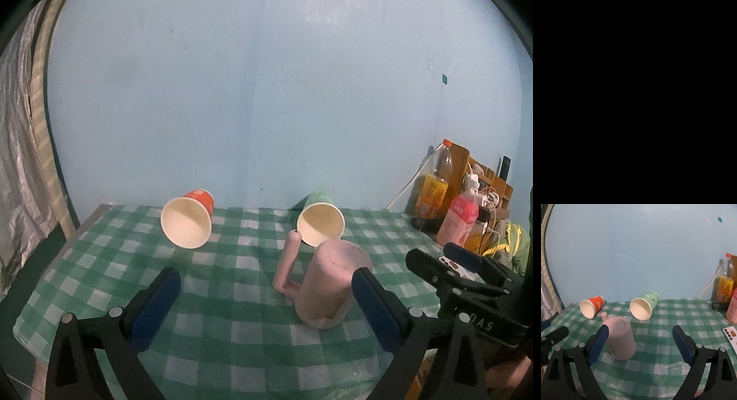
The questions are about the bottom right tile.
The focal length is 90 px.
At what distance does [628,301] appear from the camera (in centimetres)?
46.7

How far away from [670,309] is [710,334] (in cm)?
19.7

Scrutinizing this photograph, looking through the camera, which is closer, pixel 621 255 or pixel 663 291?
pixel 621 255

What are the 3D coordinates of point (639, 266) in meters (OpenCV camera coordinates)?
(0.000, -0.153, 0.384)

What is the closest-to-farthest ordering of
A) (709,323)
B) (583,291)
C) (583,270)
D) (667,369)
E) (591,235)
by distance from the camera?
(667,369)
(709,323)
(591,235)
(583,270)
(583,291)

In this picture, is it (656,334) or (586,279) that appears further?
(586,279)

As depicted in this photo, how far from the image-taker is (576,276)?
17.08 inches

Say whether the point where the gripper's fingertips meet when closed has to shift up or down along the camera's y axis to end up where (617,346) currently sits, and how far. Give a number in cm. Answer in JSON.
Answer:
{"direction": "down", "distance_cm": 5.4}

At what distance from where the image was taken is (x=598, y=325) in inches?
12.78

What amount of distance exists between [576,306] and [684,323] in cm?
57.1

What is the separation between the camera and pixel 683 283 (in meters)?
0.392

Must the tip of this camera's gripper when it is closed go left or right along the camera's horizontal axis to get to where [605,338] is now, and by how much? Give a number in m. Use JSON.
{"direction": "left", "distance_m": 0.042}

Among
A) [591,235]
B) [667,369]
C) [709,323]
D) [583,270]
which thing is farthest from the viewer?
[583,270]

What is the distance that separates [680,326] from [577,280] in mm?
567

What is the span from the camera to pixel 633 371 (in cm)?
17.0

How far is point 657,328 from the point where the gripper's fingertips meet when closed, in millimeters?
181

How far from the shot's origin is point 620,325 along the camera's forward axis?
0.600ft

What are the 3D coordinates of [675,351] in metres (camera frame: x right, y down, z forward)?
(0.096, 0.130, 0.207)

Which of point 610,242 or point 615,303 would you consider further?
point 615,303

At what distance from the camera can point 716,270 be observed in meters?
0.327

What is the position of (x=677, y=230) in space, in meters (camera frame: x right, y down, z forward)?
(0.158, -0.299, 0.280)

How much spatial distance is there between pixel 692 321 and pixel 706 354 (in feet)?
0.917

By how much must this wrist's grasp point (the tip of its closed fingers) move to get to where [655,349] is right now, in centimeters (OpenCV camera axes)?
(3.9, 9.0, 9.3)

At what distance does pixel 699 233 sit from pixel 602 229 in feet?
1.447

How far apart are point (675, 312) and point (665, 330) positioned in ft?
0.365

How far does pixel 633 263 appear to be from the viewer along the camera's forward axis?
37.8 cm

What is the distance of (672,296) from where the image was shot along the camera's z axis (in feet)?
1.415
